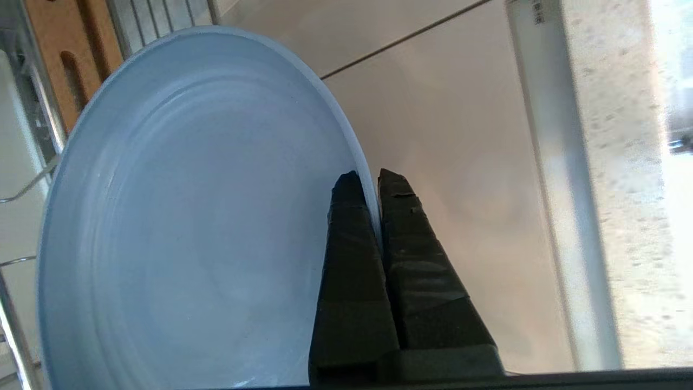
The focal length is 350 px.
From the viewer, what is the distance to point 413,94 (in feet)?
0.894

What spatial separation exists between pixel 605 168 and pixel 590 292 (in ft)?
0.288

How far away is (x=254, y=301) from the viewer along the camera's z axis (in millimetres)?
188

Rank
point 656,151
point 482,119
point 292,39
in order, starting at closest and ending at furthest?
point 656,151 → point 482,119 → point 292,39

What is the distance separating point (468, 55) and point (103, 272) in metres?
0.268

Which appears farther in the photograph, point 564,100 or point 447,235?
point 447,235

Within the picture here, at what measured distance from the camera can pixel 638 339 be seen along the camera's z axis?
20.1 cm

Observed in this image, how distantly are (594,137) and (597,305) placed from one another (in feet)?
0.368

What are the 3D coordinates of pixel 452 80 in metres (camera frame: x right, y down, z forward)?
(0.075, -0.085, 0.249)

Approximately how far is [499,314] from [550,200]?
0.102m

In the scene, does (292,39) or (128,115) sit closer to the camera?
(128,115)

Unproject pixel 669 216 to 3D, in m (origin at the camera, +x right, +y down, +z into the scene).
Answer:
(0.163, 0.008, 0.176)

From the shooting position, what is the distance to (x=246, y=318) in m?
0.189

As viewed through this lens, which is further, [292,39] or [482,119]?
[292,39]

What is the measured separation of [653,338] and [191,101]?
0.941ft

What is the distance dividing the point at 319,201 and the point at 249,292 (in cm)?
6.8

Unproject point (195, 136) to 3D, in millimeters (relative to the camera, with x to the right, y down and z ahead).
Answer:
(-84, -35, 195)

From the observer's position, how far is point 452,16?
23.6cm

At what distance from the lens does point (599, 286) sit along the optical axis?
0.731 feet

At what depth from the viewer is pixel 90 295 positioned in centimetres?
20.2

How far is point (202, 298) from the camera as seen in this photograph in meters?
0.199

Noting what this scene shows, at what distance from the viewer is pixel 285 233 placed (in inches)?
6.94

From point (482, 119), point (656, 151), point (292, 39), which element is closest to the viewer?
point (656, 151)
